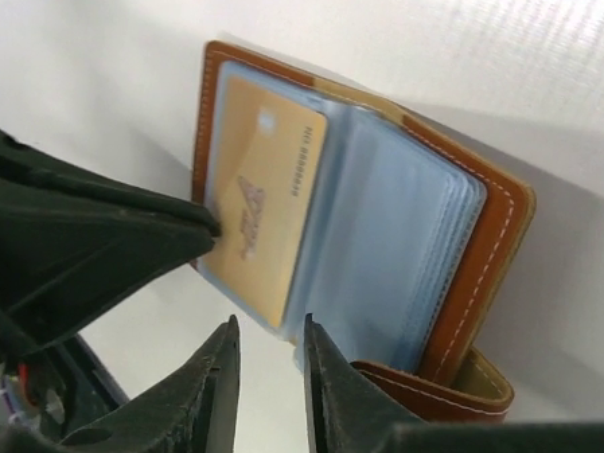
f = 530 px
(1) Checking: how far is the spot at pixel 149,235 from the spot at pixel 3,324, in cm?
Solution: 6.1 cm.
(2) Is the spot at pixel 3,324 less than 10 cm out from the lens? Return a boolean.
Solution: False
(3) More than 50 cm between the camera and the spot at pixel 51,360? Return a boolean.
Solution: False
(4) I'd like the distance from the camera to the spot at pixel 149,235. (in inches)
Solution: 7.9 in.
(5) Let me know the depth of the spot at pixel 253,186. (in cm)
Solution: 20.0 cm.
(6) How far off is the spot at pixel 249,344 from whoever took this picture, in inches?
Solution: 9.4 in.
